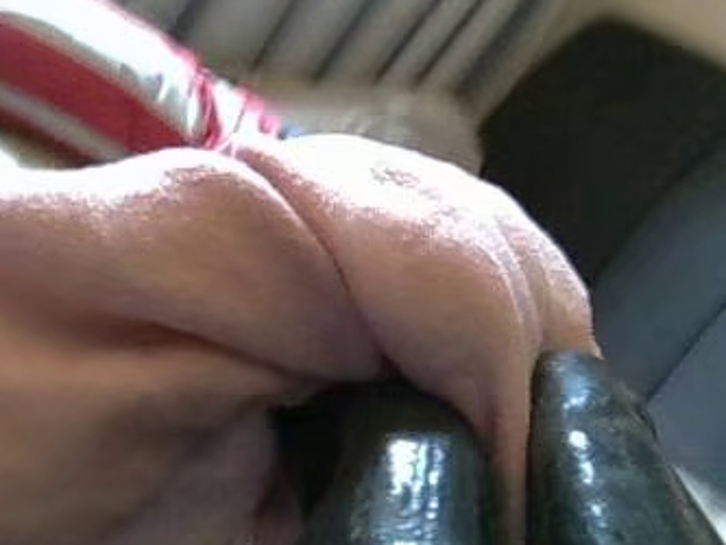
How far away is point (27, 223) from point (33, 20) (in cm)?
101.8

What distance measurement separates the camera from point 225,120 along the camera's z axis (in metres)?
1.089

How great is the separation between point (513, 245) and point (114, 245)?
3.6 centimetres

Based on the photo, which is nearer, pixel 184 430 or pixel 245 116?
pixel 184 430

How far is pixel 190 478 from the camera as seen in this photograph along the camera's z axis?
0.091 meters

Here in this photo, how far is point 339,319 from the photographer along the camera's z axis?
79 mm

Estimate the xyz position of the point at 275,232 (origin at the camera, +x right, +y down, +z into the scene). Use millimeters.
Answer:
(-8, -3, 78)

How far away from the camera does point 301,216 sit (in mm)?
79

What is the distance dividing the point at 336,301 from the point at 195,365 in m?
0.014

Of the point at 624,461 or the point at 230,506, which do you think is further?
the point at 230,506

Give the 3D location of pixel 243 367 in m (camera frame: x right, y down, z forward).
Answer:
(-0.011, 0.009, 0.081)

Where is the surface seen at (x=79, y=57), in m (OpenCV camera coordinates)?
(-0.320, -0.239, 1.017)

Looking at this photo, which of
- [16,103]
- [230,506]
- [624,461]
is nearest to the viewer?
[624,461]

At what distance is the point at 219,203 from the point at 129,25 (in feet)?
3.504

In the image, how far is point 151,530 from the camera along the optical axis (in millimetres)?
94

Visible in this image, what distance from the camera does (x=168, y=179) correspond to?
8.0 centimetres

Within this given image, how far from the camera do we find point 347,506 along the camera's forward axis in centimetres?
6.3

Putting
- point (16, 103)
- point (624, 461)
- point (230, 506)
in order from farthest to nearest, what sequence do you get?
1. point (16, 103)
2. point (230, 506)
3. point (624, 461)

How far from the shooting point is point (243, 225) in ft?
0.256

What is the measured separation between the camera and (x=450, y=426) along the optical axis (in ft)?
0.237

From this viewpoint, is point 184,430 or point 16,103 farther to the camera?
point 16,103

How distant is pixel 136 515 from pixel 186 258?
1.26 inches

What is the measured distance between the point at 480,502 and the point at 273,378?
24 millimetres
